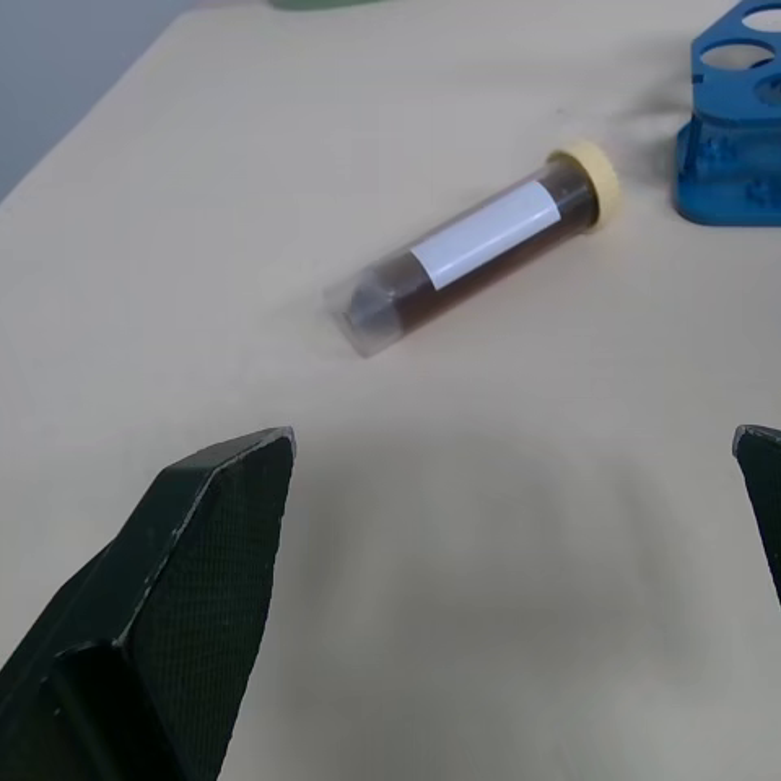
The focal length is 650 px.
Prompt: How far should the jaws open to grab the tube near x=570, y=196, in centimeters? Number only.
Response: 2.6

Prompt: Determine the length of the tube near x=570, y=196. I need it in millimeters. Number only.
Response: 117

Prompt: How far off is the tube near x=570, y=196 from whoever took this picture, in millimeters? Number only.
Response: 240

